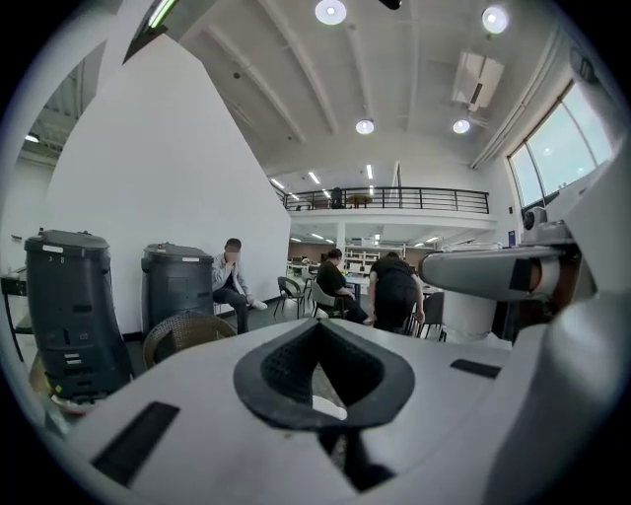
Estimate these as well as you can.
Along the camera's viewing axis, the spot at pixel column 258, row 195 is 2398 millimeters out.
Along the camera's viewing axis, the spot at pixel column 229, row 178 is 1779 millimeters out.
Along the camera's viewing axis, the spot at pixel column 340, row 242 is 4731 millimeters out.
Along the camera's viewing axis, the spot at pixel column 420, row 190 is 4112 millimeters out.
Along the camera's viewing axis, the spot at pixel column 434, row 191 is 4128 millimeters out.
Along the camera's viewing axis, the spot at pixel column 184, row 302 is 823 millimeters out.
